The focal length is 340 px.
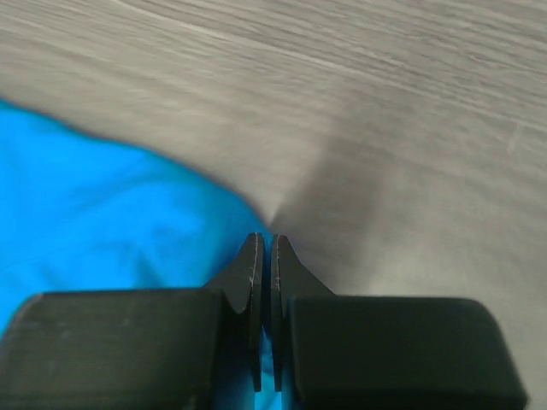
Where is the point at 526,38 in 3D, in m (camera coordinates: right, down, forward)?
(0.111, -0.073, 0.146)

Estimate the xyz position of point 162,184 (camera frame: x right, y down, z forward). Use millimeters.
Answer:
(-57, -11, 171)

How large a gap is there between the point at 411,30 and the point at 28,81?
0.691ft

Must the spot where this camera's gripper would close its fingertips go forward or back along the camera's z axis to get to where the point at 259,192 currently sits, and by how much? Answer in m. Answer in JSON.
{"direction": "forward", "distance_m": 0.027}

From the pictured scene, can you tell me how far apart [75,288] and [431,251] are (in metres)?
0.189

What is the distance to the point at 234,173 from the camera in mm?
177

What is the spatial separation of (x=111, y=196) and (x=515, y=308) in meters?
0.211

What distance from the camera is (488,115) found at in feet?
0.499

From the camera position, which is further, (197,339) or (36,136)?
(36,136)

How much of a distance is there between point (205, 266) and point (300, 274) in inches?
3.17

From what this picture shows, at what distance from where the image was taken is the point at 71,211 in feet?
0.594

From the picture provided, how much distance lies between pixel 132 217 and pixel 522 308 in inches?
7.85

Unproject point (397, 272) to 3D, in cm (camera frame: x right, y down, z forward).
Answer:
(6.2, 3.5, 16.9)

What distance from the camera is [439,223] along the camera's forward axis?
162mm

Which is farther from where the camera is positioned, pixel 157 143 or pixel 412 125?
pixel 157 143

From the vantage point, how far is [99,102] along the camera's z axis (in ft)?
0.611

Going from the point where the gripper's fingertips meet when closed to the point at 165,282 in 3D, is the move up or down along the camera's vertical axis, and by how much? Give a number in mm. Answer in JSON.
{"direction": "down", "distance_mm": 22}

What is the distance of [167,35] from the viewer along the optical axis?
174mm

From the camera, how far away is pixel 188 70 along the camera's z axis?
175mm

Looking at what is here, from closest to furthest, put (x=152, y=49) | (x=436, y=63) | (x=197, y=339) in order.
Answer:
(x=197, y=339), (x=436, y=63), (x=152, y=49)

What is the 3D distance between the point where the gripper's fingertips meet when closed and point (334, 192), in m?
0.045

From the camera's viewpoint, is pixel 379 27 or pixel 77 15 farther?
pixel 77 15

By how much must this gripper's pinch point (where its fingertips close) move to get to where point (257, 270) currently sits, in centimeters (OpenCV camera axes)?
(-0.3, 0.3, -4.5)

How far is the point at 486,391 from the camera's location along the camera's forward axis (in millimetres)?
30

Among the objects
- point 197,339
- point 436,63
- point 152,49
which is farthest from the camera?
point 152,49

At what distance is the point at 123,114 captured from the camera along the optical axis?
0.605 feet

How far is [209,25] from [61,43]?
8.9 centimetres
